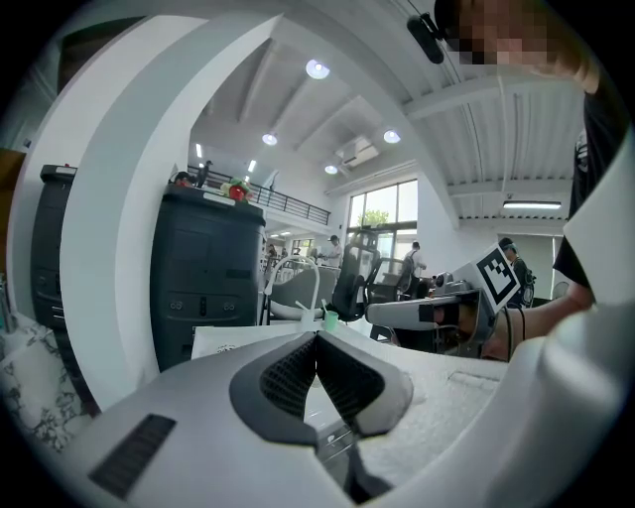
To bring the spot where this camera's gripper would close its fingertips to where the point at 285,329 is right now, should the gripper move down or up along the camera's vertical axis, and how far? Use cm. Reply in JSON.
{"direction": "down", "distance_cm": 28.9}

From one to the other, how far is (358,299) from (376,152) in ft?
19.99

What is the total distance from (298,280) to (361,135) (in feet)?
19.43

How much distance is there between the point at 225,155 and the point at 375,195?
6368 mm

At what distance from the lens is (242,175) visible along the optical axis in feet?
17.37

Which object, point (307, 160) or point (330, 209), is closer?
point (307, 160)

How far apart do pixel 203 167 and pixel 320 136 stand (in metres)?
4.60

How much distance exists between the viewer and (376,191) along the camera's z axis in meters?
6.09

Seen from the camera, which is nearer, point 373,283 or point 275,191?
point 373,283

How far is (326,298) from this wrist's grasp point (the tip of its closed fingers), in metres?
0.93

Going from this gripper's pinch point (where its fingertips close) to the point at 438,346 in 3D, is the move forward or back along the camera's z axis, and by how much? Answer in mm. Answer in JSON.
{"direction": "forward", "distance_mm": 20}

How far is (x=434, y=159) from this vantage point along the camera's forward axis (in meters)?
1.61

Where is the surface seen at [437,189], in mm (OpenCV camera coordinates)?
(2167, -1184, 2145)

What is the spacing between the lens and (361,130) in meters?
4.23

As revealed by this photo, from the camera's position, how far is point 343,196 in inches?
287.48

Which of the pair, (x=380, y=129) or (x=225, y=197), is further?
(x=380, y=129)

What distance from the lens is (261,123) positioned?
14.233 feet

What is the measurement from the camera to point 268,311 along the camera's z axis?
956mm

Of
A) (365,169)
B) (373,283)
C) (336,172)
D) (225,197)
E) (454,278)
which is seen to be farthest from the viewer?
(336,172)

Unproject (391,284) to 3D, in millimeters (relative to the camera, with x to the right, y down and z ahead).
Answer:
(937, 370, 1745)

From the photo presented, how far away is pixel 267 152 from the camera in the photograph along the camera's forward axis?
523.0 centimetres

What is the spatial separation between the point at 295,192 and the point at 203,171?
384.5 cm

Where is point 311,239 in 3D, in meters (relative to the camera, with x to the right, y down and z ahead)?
(-0.258, -0.738, 7.268)

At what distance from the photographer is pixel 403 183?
5012mm

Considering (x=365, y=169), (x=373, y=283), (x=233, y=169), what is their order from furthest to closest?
(x=365, y=169) > (x=233, y=169) > (x=373, y=283)

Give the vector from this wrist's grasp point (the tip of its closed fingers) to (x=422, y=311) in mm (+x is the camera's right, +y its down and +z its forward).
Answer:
(100, 4, 19)

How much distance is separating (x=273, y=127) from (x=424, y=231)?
248.90 inches
